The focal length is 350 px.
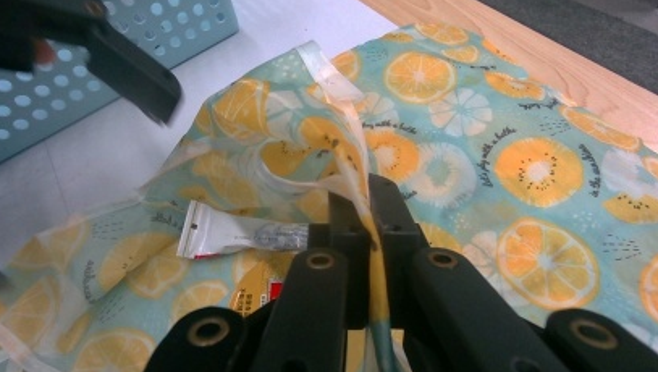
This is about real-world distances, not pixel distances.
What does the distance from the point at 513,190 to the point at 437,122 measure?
0.068 m

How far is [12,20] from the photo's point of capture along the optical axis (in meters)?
0.122

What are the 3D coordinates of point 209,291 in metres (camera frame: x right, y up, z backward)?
(-0.071, -0.063, -0.208)

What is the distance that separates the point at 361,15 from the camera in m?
0.323

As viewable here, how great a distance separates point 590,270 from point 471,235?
0.207 feet

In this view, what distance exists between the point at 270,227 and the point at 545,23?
1362 millimetres

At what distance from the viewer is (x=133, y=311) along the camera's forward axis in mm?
206

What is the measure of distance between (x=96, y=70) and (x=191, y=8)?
0.173 meters

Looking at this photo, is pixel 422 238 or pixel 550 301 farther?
pixel 550 301

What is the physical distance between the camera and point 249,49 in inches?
12.47

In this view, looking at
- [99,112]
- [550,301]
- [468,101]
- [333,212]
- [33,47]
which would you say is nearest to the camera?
[333,212]

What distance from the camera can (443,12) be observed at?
338 millimetres

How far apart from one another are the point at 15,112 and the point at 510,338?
343mm

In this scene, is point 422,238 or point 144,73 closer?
point 422,238

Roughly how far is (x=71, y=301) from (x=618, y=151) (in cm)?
34.2

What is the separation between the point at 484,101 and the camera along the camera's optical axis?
0.814ft

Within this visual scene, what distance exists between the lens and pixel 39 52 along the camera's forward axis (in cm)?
13.3

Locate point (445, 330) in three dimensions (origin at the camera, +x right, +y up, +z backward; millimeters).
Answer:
(19, -23, -56)

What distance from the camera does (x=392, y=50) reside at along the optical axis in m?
0.282

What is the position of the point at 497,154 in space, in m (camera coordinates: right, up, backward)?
(0.109, 0.020, -0.227)

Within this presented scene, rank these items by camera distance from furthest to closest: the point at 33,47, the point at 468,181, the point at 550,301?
the point at 468,181 → the point at 550,301 → the point at 33,47

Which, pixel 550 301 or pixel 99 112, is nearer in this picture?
pixel 550 301

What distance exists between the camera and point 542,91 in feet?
0.839
